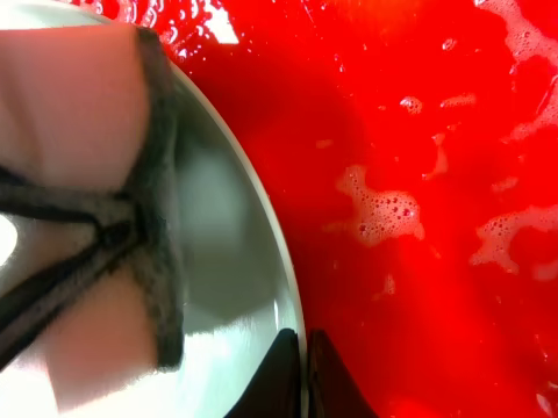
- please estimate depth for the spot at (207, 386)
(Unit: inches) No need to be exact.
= 4
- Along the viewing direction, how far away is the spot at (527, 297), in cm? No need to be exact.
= 8
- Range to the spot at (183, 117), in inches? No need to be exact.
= 4
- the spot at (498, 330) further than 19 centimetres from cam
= No.
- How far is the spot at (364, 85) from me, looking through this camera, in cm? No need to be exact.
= 9
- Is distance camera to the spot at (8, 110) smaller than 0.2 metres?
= Yes.
